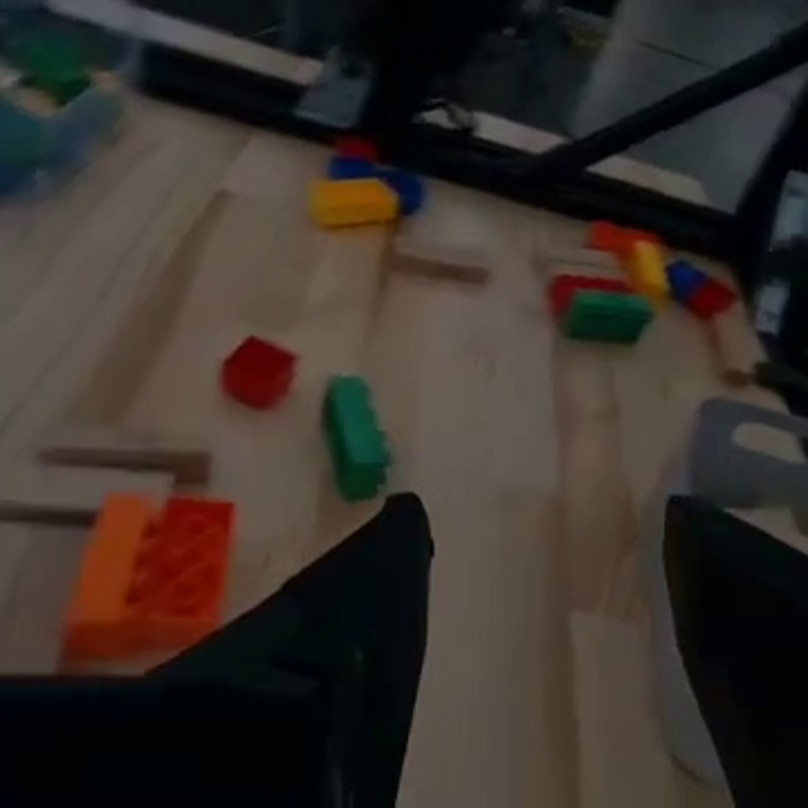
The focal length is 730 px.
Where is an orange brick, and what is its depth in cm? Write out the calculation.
Location: (104, 638)
Endpoints: (99, 657), (116, 494)
Size in pixels = √((116 − 99)² + (657 − 494)²) = 164 px
Actual size ≈ 6.8 cm
Depth = focal length × actual size / size in pixels = 730 × 6.8 / 164 = 30.3 cm
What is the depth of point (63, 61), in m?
0.54
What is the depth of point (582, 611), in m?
0.39
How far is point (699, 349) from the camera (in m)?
0.60
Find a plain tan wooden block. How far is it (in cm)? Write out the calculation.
Location: (48, 494)
Endpoints: (75, 523), (79, 467)
Size in pixels = √((79 − 75)² + (523 − 467)²) = 56 px
Actual size ≈ 2.6 cm
Depth = focal length × actual size / size in pixels = 730 × 2.6 / 56 = 33.9 cm
